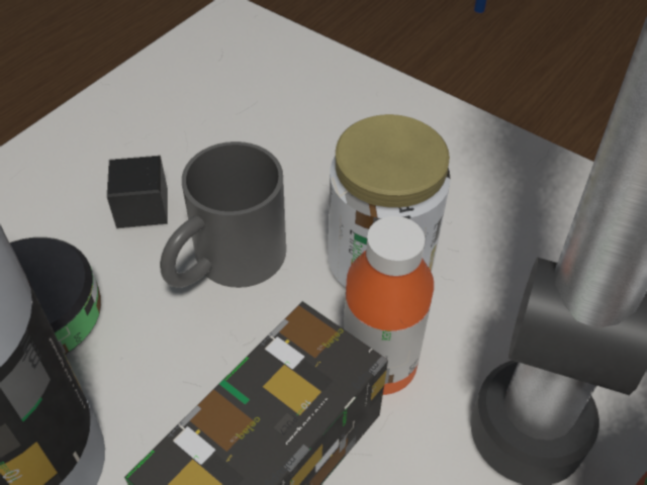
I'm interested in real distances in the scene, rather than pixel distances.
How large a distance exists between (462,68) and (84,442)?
162.4 centimetres

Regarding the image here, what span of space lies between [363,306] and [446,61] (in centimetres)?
157.6

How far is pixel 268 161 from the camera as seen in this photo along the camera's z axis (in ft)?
1.683

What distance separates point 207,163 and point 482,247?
0.681ft

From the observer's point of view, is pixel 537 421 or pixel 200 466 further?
pixel 537 421

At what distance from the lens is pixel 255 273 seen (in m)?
0.526

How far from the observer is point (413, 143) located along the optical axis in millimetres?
470

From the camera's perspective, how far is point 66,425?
38.9cm

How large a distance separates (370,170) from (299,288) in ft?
0.389

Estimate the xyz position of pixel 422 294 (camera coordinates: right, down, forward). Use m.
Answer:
(0.054, 0.028, 0.417)

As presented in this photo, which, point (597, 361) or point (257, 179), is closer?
point (597, 361)

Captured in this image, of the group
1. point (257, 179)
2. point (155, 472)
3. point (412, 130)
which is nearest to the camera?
point (155, 472)

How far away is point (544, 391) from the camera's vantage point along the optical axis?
0.394 meters

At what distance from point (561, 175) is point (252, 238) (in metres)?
0.265

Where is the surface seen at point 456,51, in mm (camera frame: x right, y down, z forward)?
(333, -479, 1917)

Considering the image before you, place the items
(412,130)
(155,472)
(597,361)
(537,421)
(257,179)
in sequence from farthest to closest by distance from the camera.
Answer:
(257,179), (412,130), (537,421), (155,472), (597,361)

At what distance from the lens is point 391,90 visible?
67.0 centimetres

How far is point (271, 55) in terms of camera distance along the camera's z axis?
2.293ft

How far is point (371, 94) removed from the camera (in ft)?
2.186

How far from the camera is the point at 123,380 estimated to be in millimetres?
489

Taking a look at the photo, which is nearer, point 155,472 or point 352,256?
point 155,472

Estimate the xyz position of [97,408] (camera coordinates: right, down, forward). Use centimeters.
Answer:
(-14.1, 10.3, 47.7)

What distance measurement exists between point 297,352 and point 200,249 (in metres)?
0.129
